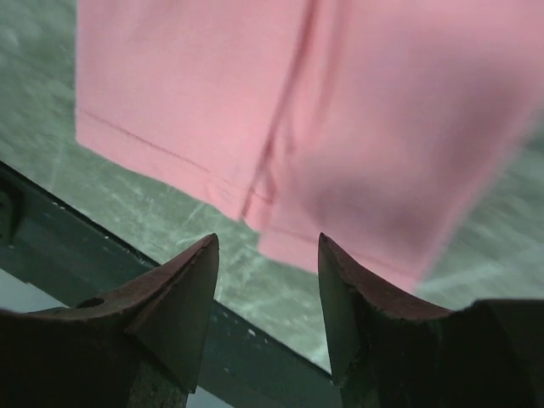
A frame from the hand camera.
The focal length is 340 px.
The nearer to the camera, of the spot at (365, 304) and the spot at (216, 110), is the spot at (365, 304).
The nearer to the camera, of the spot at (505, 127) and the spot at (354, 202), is the spot at (505, 127).
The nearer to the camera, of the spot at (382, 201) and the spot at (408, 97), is the spot at (408, 97).
